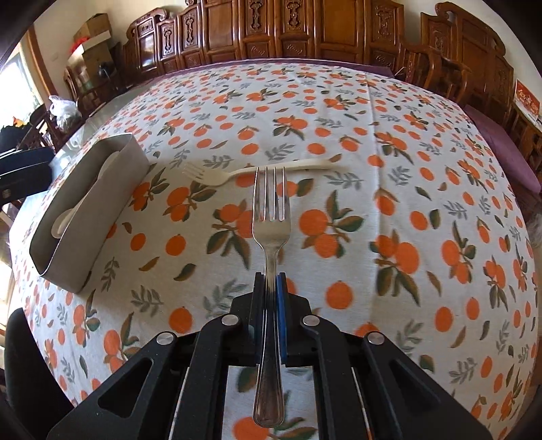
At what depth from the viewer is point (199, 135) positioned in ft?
0.874

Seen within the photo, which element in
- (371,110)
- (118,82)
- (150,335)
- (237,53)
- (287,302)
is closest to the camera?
(287,302)

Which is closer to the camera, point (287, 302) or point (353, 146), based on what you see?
point (287, 302)

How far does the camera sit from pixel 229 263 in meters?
0.159

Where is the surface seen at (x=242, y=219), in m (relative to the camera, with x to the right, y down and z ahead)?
(-0.024, -0.008, 0.180)

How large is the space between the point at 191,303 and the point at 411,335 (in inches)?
6.60

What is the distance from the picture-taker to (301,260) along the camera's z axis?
15.5 cm

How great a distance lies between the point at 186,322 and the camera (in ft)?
0.450

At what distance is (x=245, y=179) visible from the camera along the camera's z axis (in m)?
0.205

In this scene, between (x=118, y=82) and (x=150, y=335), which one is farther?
(x=118, y=82)

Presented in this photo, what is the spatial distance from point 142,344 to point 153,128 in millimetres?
351

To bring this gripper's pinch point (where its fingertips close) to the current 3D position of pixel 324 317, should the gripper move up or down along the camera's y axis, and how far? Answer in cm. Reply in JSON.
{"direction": "down", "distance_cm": 2.4}

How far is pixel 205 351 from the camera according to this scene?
59 millimetres

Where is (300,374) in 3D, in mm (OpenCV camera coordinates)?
(20, 96, 112)

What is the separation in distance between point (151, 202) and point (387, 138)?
0.996ft

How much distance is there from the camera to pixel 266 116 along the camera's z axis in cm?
27.1

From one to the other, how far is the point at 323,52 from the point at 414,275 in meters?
1.186

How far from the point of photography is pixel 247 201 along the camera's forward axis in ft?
0.622

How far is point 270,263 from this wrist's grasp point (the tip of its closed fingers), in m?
0.015

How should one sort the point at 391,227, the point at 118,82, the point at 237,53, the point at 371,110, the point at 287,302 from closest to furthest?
the point at 287,302
the point at 391,227
the point at 371,110
the point at 237,53
the point at 118,82

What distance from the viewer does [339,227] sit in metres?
0.166

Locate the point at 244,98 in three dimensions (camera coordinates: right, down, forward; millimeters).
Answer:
(-45, -233, 320)

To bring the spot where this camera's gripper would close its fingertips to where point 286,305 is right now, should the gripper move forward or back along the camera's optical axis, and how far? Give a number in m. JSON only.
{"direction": "back", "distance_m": 0.040}

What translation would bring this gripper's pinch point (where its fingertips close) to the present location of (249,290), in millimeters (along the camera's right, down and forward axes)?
(-16, 8, 18)

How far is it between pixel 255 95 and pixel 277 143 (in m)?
0.166

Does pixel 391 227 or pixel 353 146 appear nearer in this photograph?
pixel 391 227

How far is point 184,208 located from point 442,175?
302 mm
